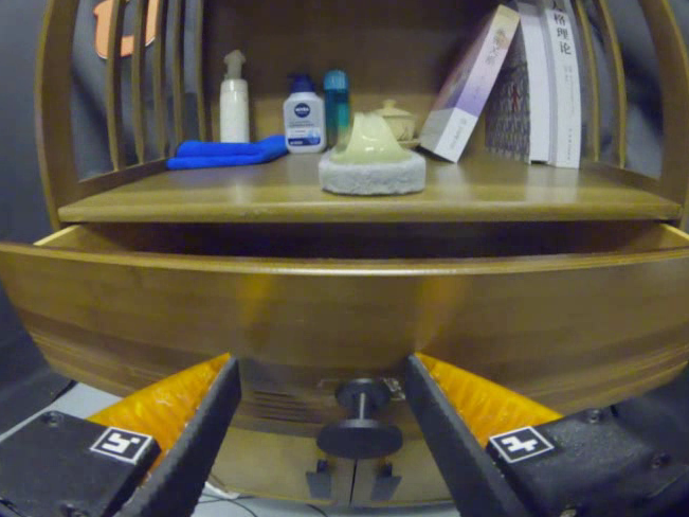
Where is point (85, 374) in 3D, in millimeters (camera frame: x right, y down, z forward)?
(-187, 106, 181)

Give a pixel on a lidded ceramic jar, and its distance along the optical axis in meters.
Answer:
[397,120], 0.407 meters

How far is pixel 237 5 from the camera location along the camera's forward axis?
0.393 metres

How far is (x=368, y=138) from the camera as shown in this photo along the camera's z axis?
21.5cm

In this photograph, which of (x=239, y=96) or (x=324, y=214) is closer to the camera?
(x=324, y=214)

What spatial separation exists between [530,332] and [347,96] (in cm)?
45.0

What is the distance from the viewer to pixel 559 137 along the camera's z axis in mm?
314

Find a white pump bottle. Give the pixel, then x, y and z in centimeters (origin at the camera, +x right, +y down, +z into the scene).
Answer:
(235, 101), at (-16.3, -26.7, 43.9)

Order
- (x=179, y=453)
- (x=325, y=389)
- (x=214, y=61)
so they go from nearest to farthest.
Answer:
(x=179, y=453)
(x=325, y=389)
(x=214, y=61)

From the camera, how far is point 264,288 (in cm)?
13.1

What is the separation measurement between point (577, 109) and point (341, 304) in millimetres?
386

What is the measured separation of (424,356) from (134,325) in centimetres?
14.2

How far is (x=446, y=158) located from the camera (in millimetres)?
350

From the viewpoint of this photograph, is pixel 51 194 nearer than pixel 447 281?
No

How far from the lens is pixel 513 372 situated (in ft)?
0.483

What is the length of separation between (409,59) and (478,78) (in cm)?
18.9

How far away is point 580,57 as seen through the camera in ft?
0.831

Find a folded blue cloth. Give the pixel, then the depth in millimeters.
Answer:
[228,152], 384 millimeters

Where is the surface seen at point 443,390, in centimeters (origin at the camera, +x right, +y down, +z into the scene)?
(3.8, 5.8, 11.6)

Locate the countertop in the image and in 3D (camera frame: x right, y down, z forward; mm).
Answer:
(236,204), at (-68, -38, 204)

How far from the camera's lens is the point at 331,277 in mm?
127
